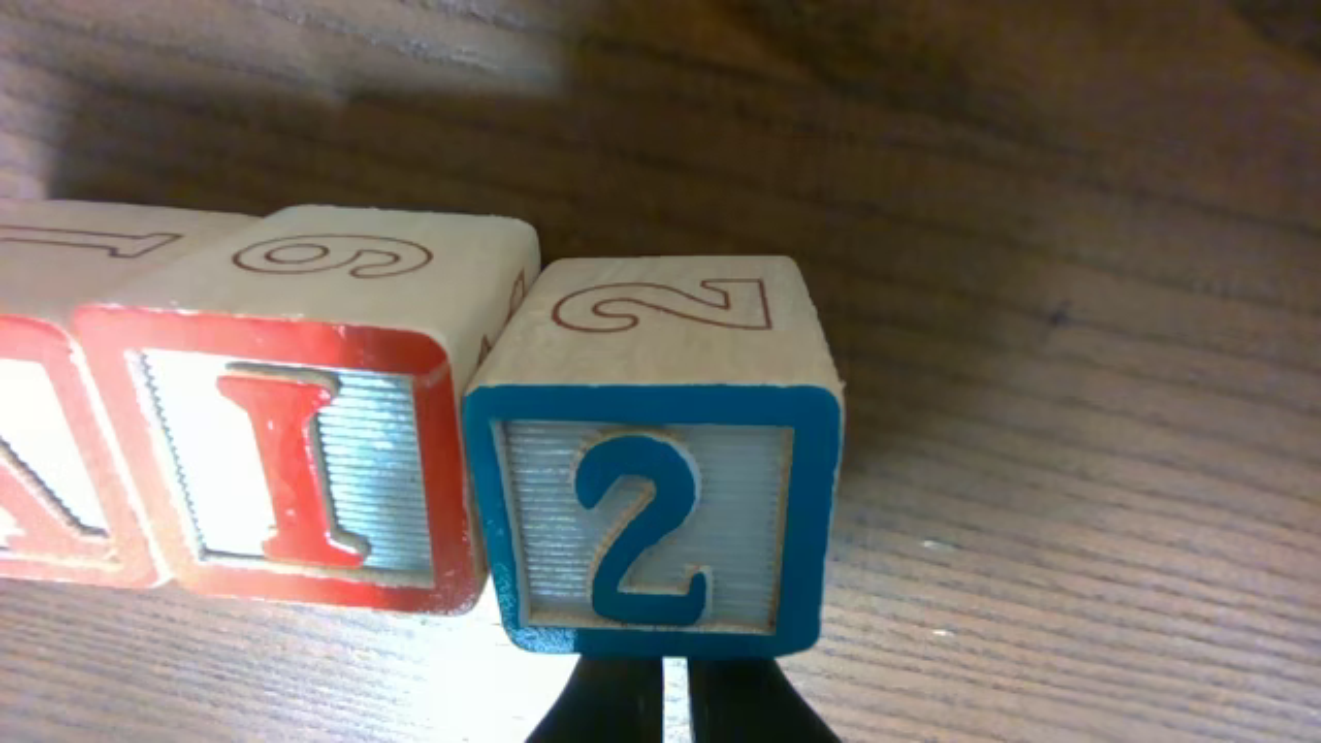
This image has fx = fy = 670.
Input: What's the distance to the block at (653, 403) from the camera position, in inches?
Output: Somewhere near 2 in.
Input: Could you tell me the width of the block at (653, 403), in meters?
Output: I'd put it at 0.03 m.
